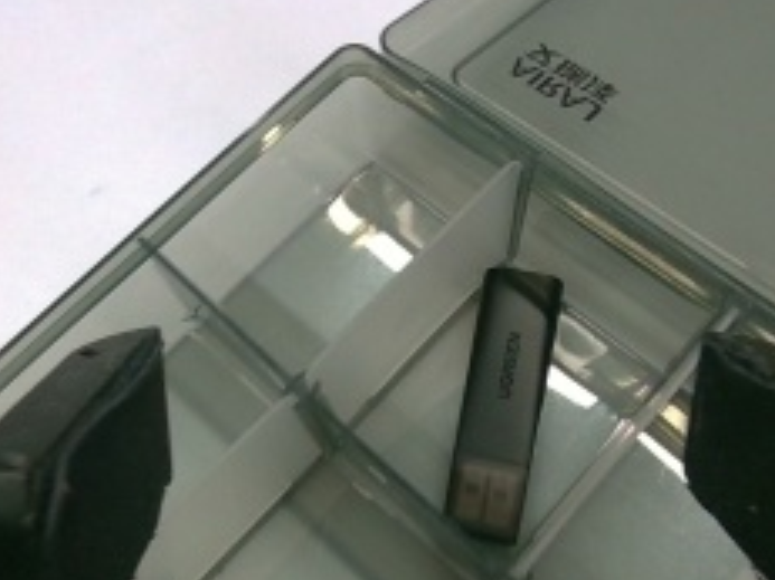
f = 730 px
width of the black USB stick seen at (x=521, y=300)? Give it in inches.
0.6 inches
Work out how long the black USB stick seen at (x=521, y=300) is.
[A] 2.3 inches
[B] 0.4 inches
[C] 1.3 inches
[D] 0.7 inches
A
